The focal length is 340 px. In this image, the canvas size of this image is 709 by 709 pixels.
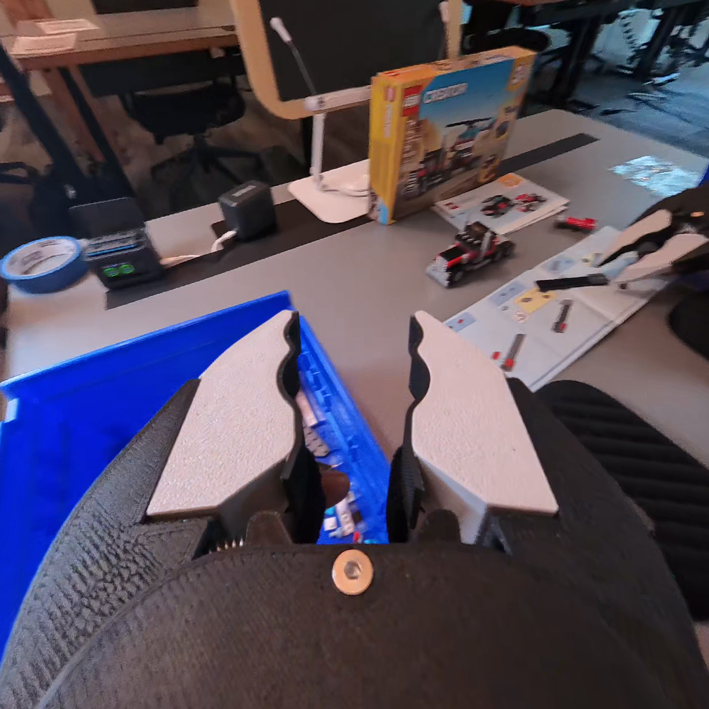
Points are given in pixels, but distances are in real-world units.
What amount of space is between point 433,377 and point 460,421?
1.6 cm

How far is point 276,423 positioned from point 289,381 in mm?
21

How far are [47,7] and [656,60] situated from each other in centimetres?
464.0

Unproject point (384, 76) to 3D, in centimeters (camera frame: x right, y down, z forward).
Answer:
(3.8, -34.2, 39.9)

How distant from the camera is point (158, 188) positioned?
77.56 inches

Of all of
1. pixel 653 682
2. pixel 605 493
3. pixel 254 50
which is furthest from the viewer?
pixel 254 50

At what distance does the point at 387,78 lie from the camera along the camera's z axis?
393mm

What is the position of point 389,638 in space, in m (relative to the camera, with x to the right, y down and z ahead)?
(0.005, 0.036, 0.045)

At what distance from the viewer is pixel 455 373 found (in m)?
0.094

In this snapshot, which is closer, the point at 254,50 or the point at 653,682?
the point at 653,682

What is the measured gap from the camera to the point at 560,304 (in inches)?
16.80

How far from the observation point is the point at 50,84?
5.573ft

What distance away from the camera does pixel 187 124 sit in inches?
62.25

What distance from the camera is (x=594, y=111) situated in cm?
268.3

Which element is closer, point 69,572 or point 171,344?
point 69,572

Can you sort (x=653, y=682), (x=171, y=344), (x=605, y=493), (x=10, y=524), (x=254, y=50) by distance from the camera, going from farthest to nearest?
(x=254, y=50)
(x=171, y=344)
(x=10, y=524)
(x=605, y=493)
(x=653, y=682)

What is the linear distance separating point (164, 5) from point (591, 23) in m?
2.956

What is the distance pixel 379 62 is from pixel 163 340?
1.563 feet

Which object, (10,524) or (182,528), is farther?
(10,524)

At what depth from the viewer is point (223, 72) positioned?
136.9 cm

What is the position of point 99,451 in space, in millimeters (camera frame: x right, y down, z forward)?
(-223, 84, 302)

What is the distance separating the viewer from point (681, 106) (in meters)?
2.714

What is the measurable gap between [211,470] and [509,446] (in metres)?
0.062
